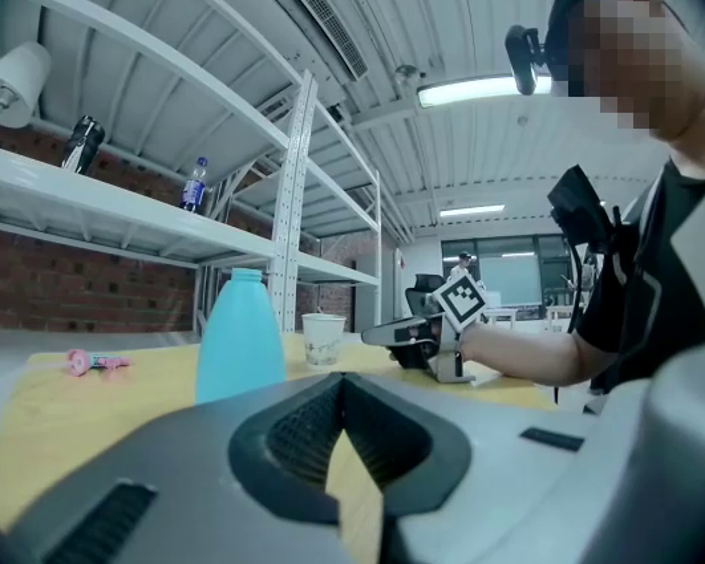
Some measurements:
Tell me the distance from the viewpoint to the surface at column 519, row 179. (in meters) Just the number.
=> 2.66
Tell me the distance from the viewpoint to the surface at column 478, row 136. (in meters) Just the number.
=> 1.95
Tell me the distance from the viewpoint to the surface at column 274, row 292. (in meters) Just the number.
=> 0.59
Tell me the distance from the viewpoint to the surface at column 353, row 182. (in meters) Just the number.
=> 1.56
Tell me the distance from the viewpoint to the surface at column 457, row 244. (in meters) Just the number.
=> 5.04
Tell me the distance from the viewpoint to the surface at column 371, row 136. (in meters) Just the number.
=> 2.17
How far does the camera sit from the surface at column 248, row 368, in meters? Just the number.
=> 0.13
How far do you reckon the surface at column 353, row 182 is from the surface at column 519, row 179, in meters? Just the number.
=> 3.24
